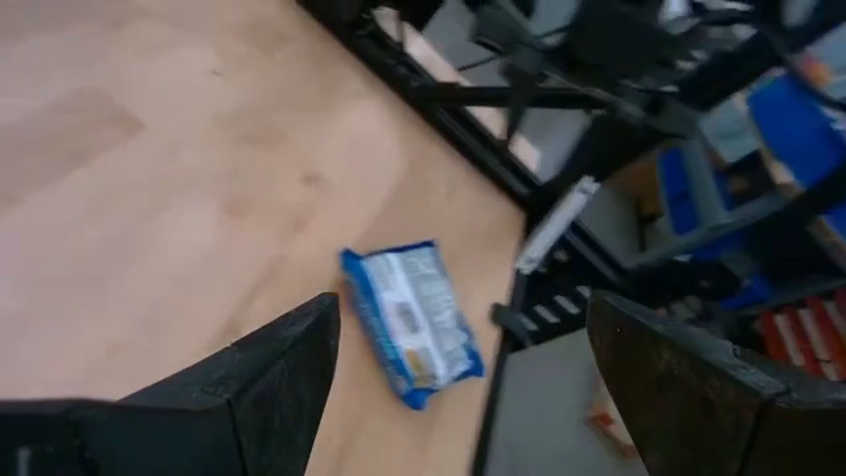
- Please find the distance between the blue noodle packet and the gripper's fingertips.
- 25.8 cm.
